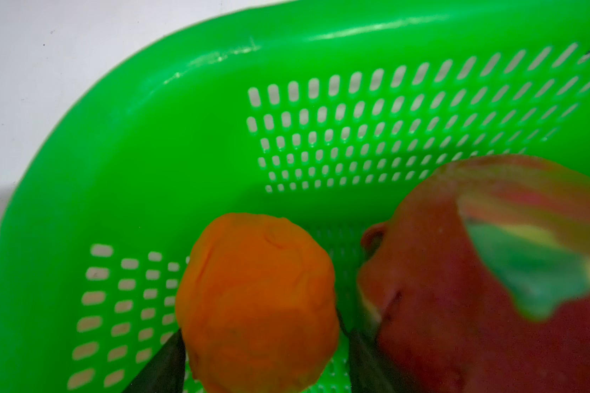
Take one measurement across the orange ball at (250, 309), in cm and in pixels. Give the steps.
Physical size ≈ 5.9 cm
Edges: (176, 316), (335, 302)
Apparent size = √((335 − 176)² + (316 − 302)²) = 160 px
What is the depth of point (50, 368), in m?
0.065
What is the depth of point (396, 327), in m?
0.078
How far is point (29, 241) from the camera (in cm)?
6.9
